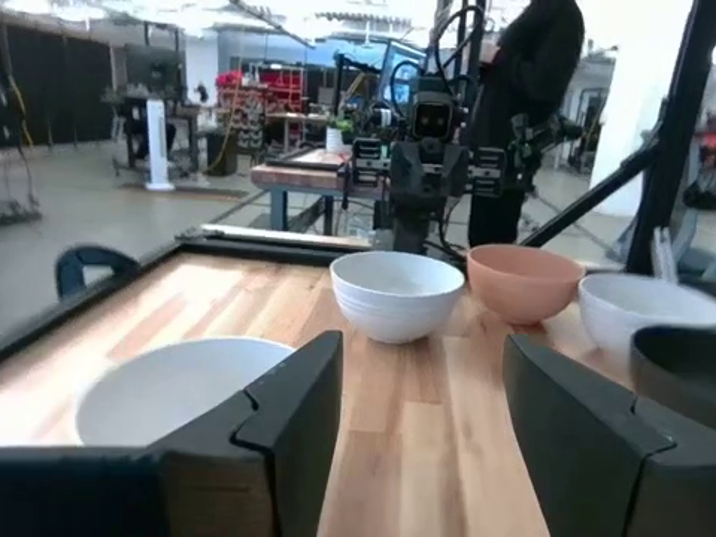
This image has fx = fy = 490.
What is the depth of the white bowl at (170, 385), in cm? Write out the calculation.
Actual size ~ 13.6 cm
Opposite edges: (78, 437), (251, 339)
Size in pixels = sqrt((251 - 78)**2 + (437 - 339)**2) = 199 px
Distance = focal length * actual size / size in pixels = 490 * 13.6 / 199 = 33.5 cm
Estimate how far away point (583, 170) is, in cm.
453.8
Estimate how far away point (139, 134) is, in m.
5.230
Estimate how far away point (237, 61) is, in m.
5.025
